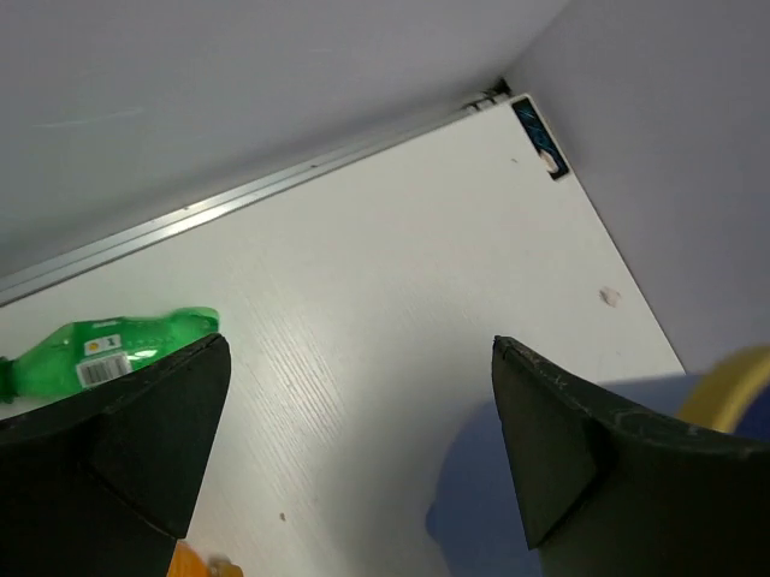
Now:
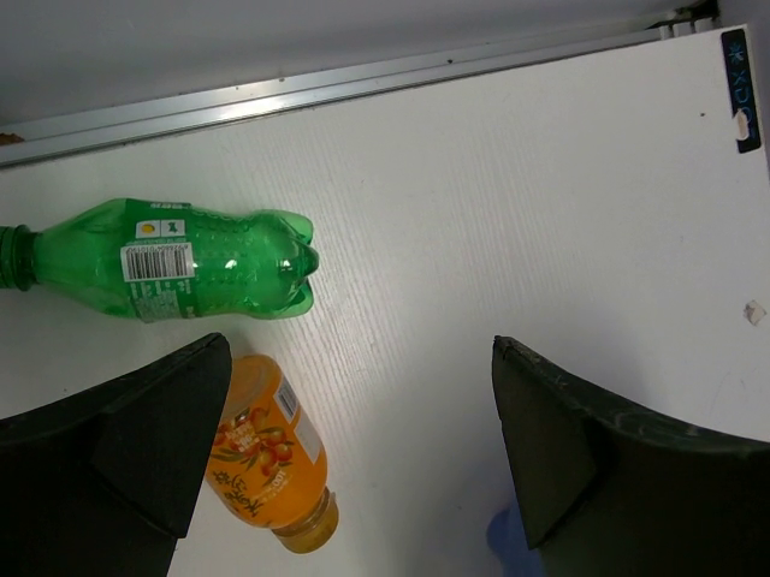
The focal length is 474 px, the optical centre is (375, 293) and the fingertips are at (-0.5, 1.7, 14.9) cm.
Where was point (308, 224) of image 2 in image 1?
[213, 312]
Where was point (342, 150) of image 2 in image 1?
[238, 247]
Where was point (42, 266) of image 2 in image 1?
[21, 382]
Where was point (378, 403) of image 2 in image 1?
[303, 431]
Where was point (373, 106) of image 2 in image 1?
[260, 209]
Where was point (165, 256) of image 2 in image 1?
[109, 364]
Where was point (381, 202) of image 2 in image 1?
[274, 276]
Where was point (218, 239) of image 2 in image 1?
[143, 336]
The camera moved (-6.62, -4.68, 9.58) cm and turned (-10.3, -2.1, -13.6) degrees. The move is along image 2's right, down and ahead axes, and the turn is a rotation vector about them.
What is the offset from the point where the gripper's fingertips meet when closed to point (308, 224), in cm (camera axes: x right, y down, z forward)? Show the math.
Match in image 1: (213, 312)
Lens distortion: small
Without the rotation = (213, 312) rotated by (10.3, 2.1, 13.6) degrees = (240, 190)
Disparity in x = 240 - 308 = -68 px
Pixels from centre = 240 - 375 = -135 px
Depth = (focal length * move right - pixels from centre * move ahead) / disparity = (474 * (-6.62) - (-135) * 9.58) / (-68) = (-3137.88 - (-1293.3)) / (-68) = -1844.58 / (-68) = 27.1 cm
Right of the camera = (x - centre x) * depth / focal length = (308 - 375) * 27.1 / 474 = -3.8 cm
Down from the camera = (y - centre y) * depth / focal length = (224 - 293) * 27.1 / 474 = -3.9 cm
From the fingertips = (right, down, depth) - fingertips = (-3.8, -3.9, 27.1) - (-0.5, 1.7, 14.9) = (-3.3, -5.6, 12.2) cm
Would the fingertips close on that exact spot? no
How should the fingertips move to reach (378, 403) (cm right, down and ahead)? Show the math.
Match in image 1: (303, 431)
Lens distortion: small
Without the rotation = (303, 431) rotated by (10.3, 2.1, 13.6) degrees = (303, 325)
Disparity in y = 325 - 403 = -78 px
Pixels from centre = 325 - 293 = 32 px
Depth = (focal length * move down - pixels from centre * move ahead) / disparity = (474 * (-4.68) - 32 * 9.58) / (-78) = (-2218.32 - 306.56) / (-78) = -2524.88 / (-78) = 32.4 cm
Right of the camera = (x - centre x) * depth / focal length = (378 - 375) * 32.4 / 474 = 0.2 cm
Down from the camera = (y - centre y) * depth / focal length = (403 - 293) * 32.4 / 474 = 7.5 cm
From the fingertips = (right, down, depth) - fingertips = (0.2, 7.5, 32.4) - (-0.5, 1.7, 14.9) = (0.7, 5.8, 17.5) cm
Would the fingertips close on that exact spot? no
